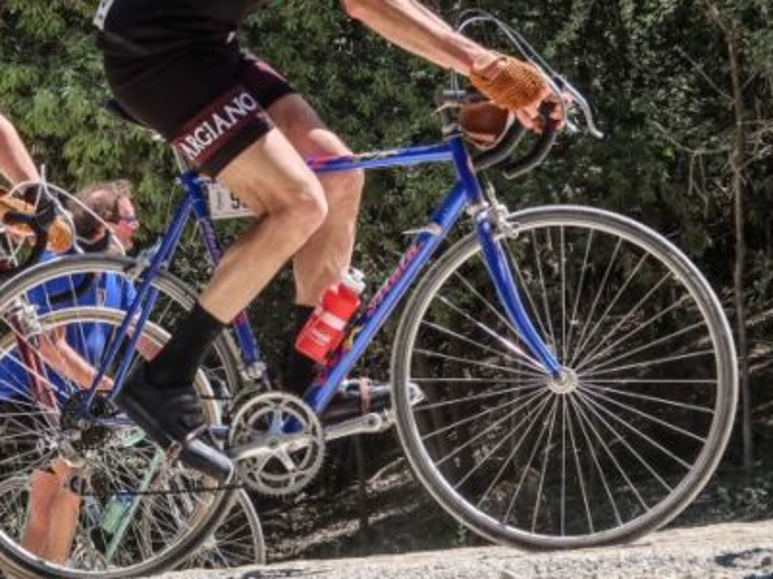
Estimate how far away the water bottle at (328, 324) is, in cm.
534.4
